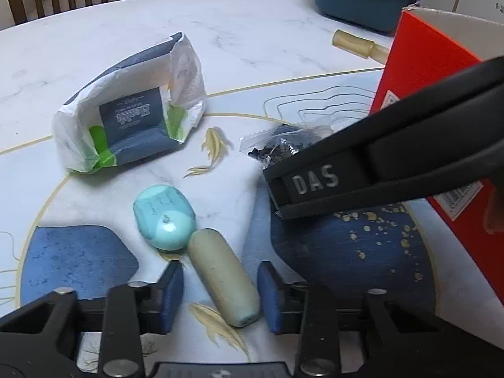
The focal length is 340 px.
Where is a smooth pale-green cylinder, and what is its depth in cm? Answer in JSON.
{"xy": [232, 291], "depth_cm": 14.8}
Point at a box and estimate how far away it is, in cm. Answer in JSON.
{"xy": [434, 43], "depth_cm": 16.7}
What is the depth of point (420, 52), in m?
0.181
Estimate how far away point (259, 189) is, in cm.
21.5
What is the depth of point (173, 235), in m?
0.168
